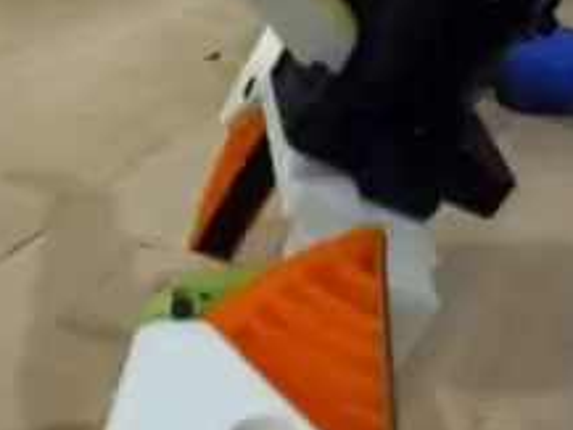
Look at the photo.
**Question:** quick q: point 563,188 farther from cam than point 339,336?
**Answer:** Yes.

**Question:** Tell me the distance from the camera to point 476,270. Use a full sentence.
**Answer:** In this image, the depth of point 476,270 is roughly 44.7 cm.

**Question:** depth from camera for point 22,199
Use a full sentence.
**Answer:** The distance between the camera and point 22,199 comes out to 47.0 cm.

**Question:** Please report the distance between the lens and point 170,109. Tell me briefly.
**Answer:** The depth of point 170,109 is 54.6 cm.

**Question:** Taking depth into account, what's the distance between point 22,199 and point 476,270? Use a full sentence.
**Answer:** Taking depth into account, point 22,199 and point 476,270 are 21.7 cm apart.

